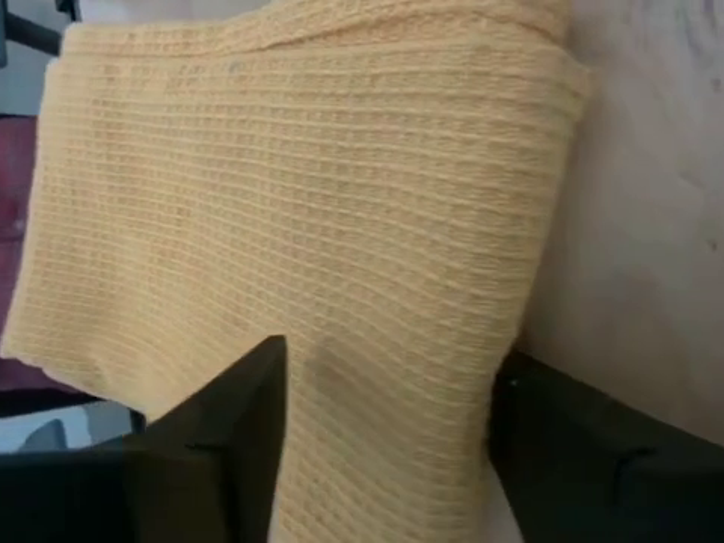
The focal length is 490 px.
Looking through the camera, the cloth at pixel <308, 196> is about 10 cm away.
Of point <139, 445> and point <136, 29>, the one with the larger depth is point <136, 29>.
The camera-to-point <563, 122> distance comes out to 8 cm.
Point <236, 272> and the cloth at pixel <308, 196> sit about 3 cm from each other.
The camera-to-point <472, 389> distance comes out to 9 cm.
